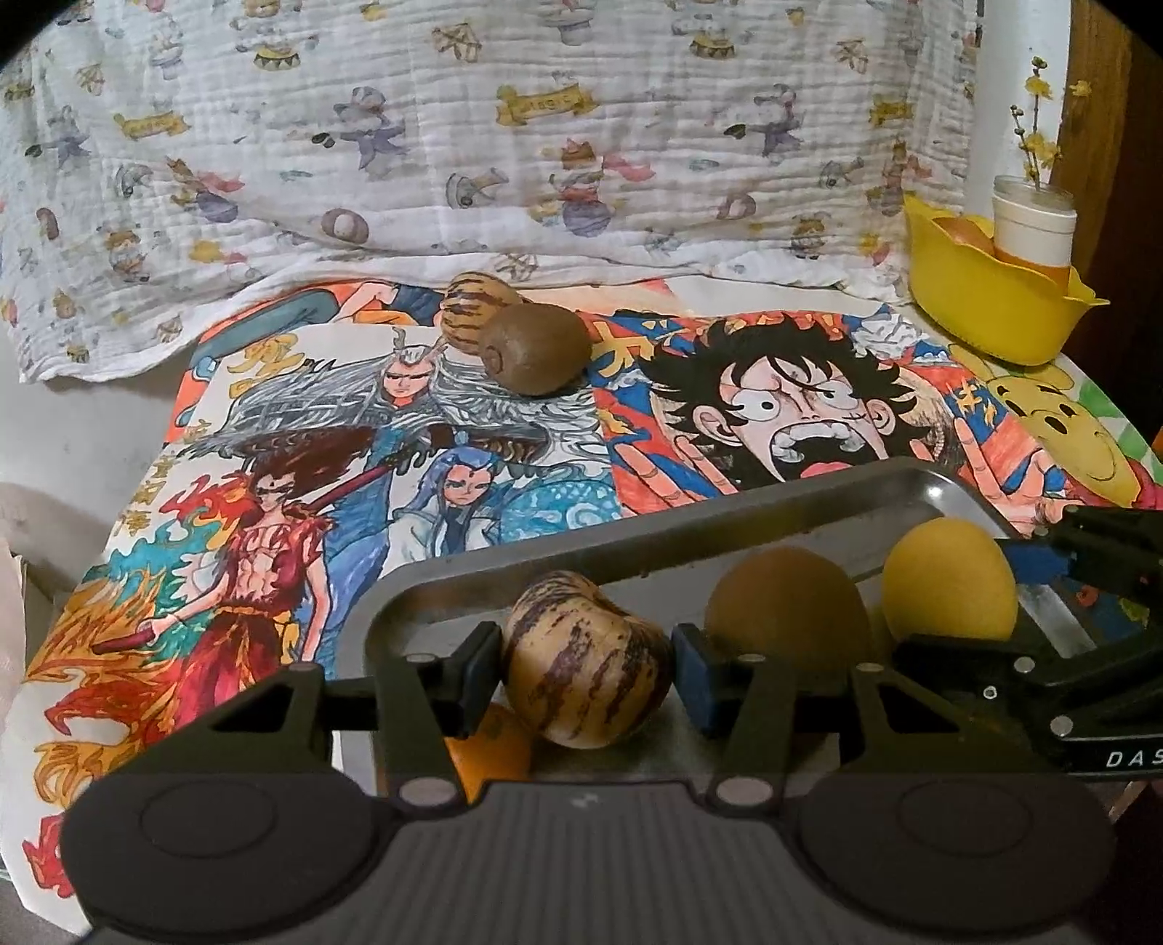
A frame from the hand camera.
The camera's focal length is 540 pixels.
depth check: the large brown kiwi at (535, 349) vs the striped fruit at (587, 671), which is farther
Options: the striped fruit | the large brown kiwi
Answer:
the large brown kiwi
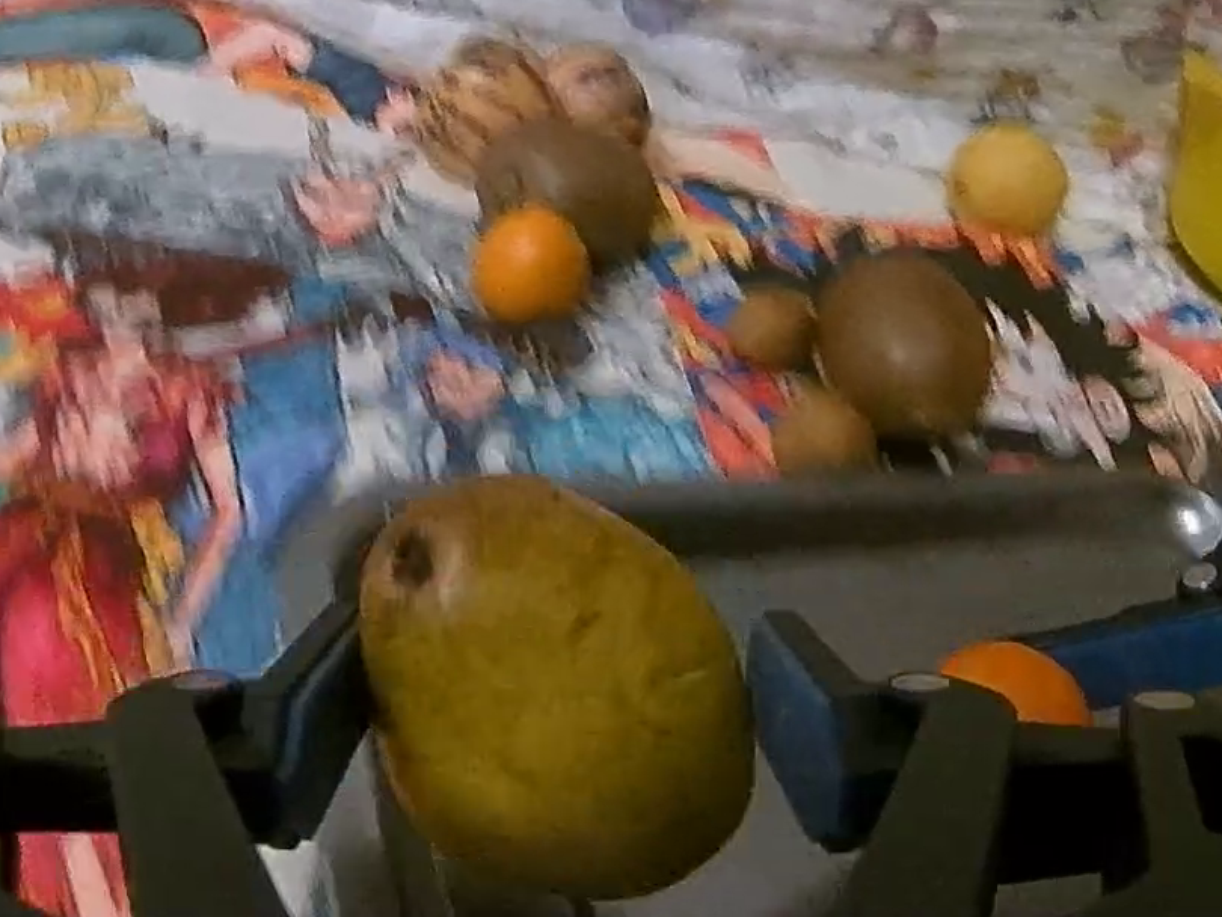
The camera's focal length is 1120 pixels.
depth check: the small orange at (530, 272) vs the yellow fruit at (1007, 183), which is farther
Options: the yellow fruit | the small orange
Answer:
the yellow fruit
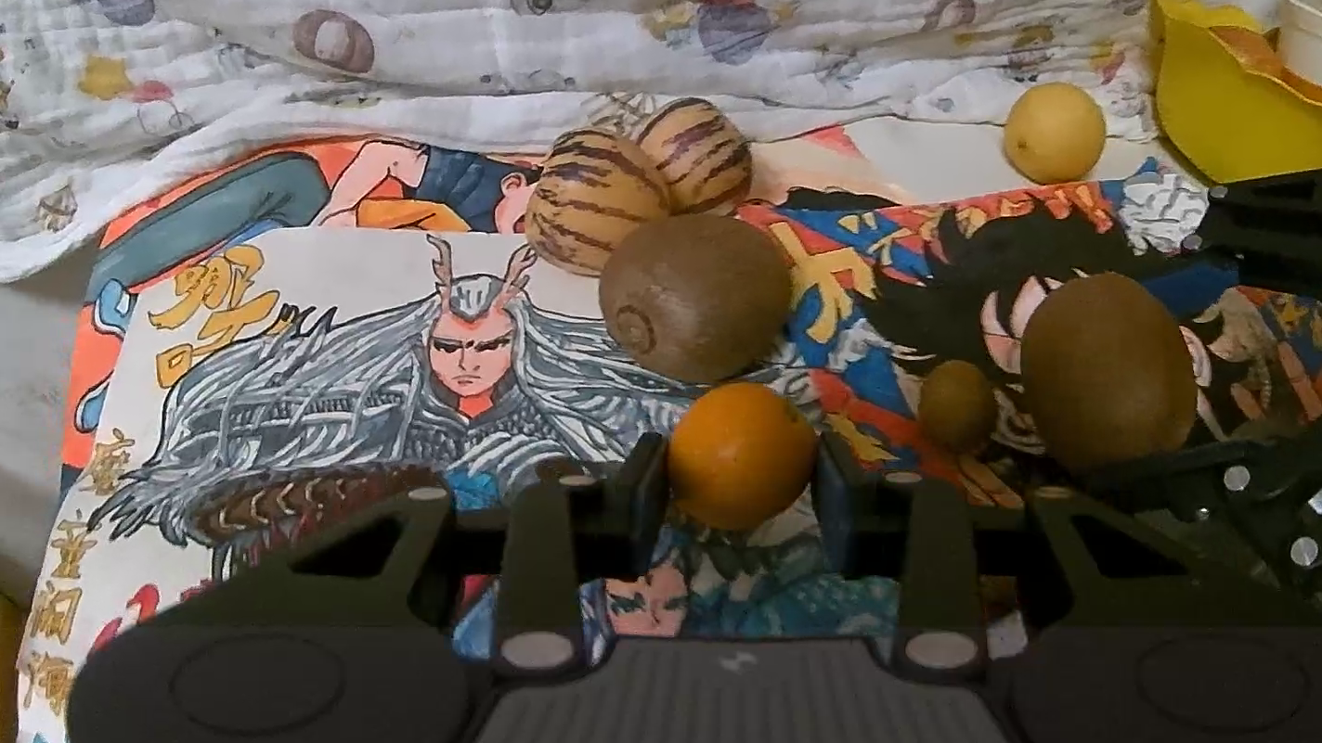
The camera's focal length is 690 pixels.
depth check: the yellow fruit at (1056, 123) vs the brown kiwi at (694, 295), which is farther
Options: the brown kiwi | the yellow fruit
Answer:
the yellow fruit
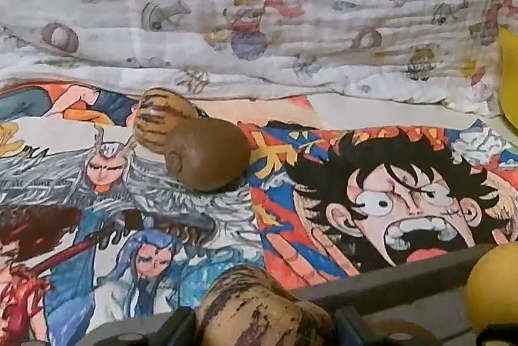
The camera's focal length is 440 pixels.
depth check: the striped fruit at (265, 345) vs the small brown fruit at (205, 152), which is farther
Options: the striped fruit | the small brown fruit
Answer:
the small brown fruit
